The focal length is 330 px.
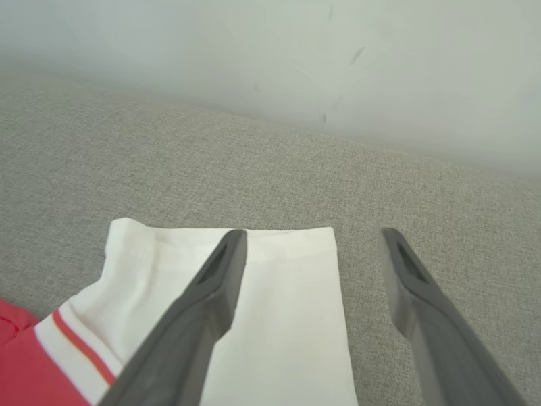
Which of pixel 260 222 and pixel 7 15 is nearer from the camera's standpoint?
pixel 260 222

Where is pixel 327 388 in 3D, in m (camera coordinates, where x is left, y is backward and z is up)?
(-0.026, -0.150, -0.085)

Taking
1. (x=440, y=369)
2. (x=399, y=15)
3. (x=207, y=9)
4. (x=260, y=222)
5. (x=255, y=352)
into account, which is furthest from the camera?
(x=207, y=9)

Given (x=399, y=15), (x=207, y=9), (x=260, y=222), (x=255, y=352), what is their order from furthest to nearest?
(x=207, y=9), (x=399, y=15), (x=260, y=222), (x=255, y=352)

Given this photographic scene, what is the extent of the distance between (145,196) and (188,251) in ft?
0.171

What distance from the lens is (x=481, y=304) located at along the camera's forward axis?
16.9cm

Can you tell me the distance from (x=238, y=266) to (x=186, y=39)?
1.162 ft

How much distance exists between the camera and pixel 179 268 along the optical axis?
0.622ft

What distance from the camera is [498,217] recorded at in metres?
0.207

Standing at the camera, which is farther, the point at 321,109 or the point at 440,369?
the point at 321,109

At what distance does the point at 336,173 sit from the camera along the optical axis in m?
0.234

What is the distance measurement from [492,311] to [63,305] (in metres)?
0.224

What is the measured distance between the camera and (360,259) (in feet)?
0.620

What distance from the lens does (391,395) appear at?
0.481ft

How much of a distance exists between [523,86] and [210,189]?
0.956ft

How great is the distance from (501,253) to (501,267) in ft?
0.035

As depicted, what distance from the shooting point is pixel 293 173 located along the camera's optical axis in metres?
0.234

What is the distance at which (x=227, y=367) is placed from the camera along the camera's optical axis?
0.522 feet

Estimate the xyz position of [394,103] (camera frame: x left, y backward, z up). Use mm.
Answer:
(-131, -339, 107)

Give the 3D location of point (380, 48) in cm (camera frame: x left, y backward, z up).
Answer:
(-10.3, -30.2, 14.7)

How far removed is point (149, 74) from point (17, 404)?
38.3 centimetres

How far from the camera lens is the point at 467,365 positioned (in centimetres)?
5.8
